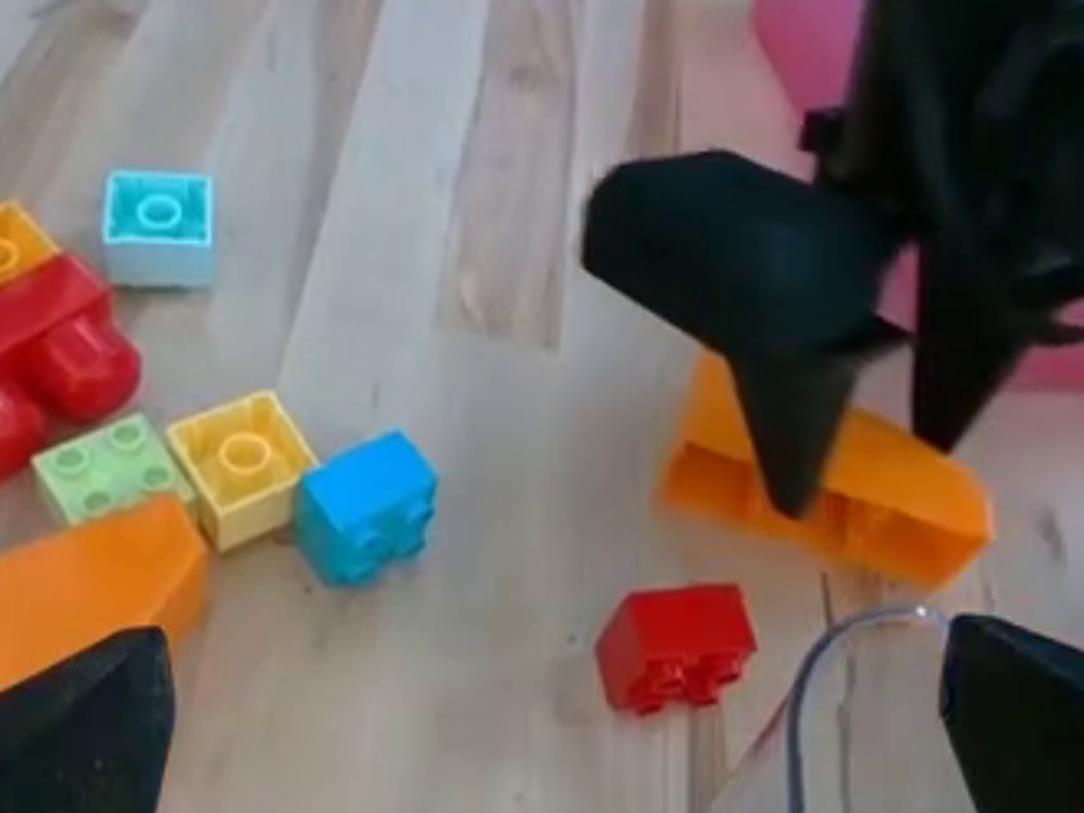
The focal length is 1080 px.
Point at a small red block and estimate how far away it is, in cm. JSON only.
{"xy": [680, 646], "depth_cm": 27.2}
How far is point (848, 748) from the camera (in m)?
0.299
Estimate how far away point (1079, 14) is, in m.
0.217
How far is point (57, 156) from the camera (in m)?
0.368
